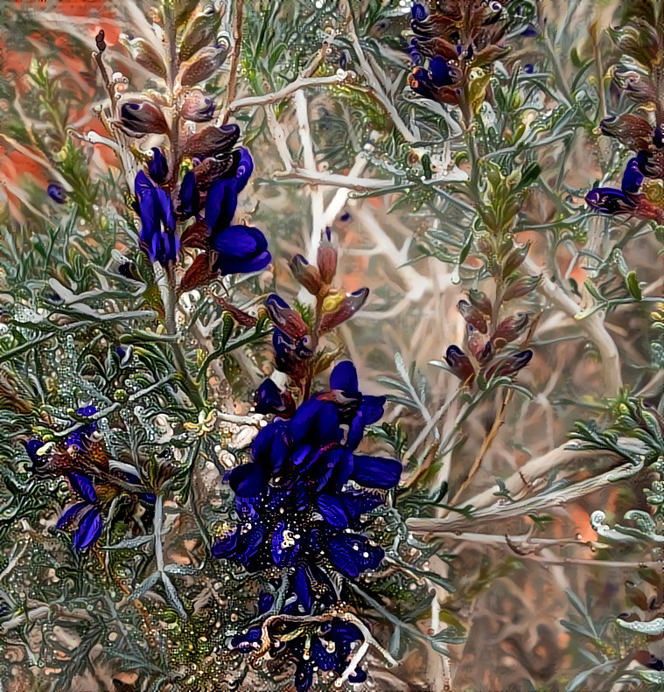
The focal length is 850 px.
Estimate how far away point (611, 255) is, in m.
0.120
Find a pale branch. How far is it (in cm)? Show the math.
Location: (525, 503)
Edges: (409, 529), (642, 466)
Size in the image = sqrt((642 - 409)**2 + (529 - 466)**2) = 241 px
Real size ~ 3.5 cm
Depth = focal length * real size / size in the image = 850 * 3.5 / 241 = 12.3 cm
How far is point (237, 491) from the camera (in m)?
0.120
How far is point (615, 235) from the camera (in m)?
0.120
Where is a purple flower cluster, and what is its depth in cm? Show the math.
Location: (203, 211)
Edges: (159, 150), (233, 272)
Size in the image = sqrt((233 - 159)**2 + (272 - 150)**2) = 143 px
Real size ~ 2.0 cm
Depth = focal length * real size / size in the image = 850 * 2.0 / 143 = 11.9 cm
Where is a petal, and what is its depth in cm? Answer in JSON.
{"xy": [240, 249], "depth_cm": 11.7}
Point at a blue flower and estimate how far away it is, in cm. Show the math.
Location: (311, 489)
Edges: (279, 566), (354, 370)
Size in the image = sqrt((354 - 279)**2 + (566 - 370)**2) = 210 px
Real size ~ 2.9 cm
Depth = focal length * real size / size in the image = 850 * 2.9 / 210 = 11.7 cm
